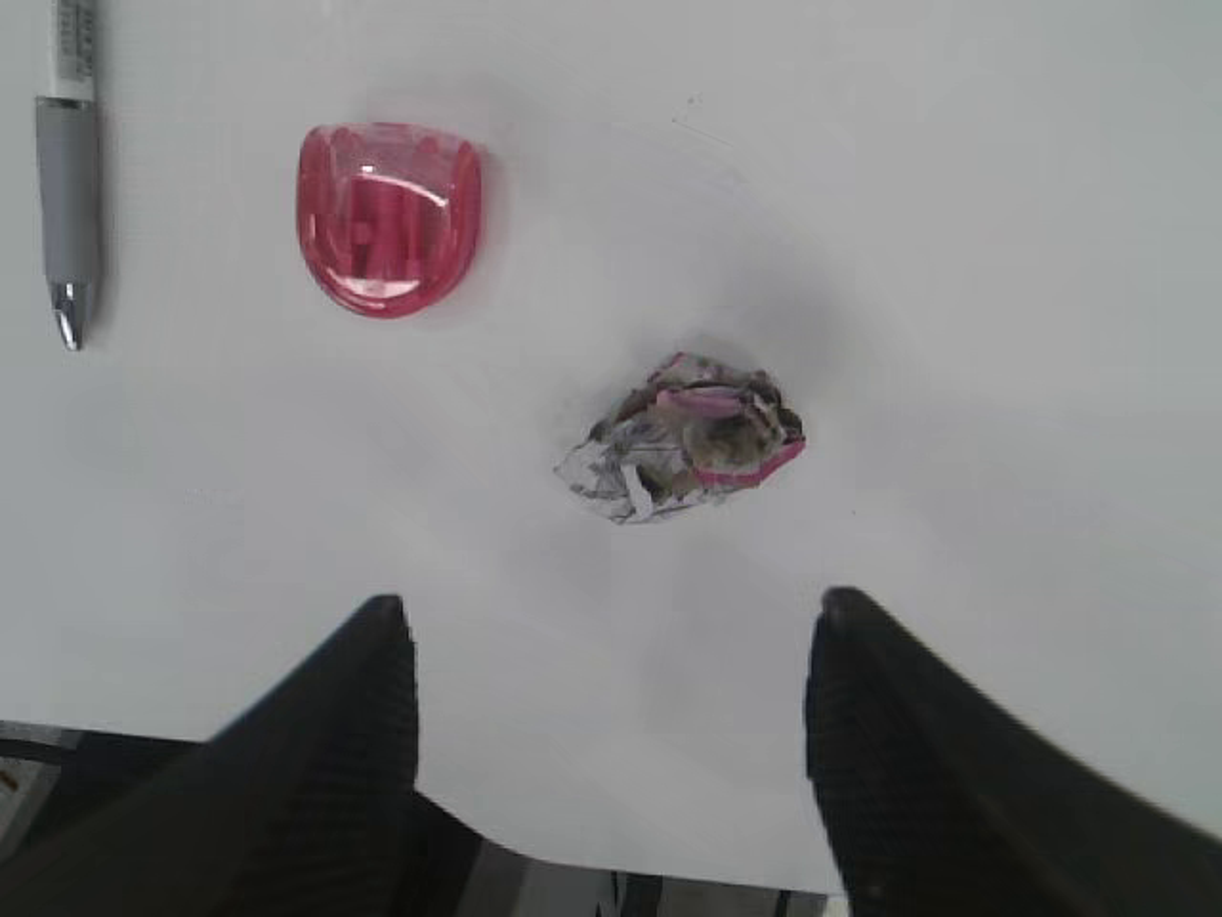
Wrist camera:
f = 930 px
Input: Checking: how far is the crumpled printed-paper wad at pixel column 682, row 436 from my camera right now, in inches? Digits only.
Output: 7.8
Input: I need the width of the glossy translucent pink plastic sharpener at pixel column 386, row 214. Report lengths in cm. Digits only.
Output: 3.9
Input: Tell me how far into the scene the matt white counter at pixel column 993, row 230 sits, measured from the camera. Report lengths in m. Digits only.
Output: 0.205
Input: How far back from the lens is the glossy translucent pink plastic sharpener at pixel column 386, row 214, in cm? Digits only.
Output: 19.7
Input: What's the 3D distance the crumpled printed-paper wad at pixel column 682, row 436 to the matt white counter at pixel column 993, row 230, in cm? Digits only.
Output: 8.2
